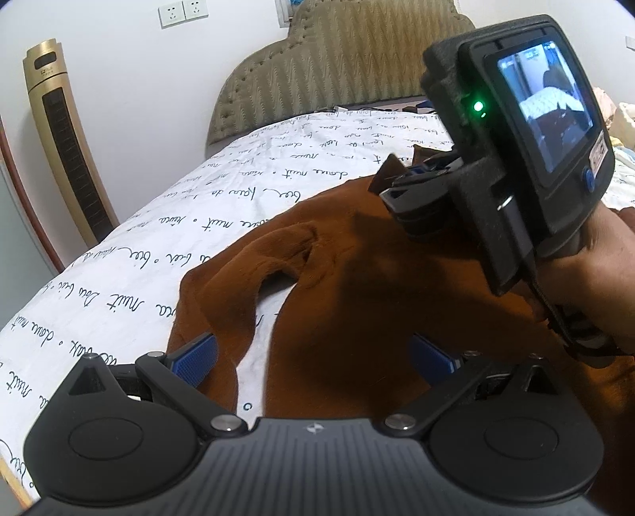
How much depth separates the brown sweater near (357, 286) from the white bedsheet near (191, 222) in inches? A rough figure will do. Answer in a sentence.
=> It's 4 in deeper.
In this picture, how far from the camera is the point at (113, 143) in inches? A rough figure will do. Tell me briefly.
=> Approximately 31 in.
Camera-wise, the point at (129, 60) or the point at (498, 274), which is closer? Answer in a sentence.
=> The point at (498, 274) is in front.
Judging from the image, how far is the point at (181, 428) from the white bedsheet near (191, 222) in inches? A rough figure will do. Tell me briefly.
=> About 13 in apart.
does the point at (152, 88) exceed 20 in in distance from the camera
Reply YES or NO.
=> YES
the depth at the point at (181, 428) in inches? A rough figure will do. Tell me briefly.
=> About 2 in from the camera.
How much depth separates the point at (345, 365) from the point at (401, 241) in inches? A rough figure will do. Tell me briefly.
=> 3 in, approximately.
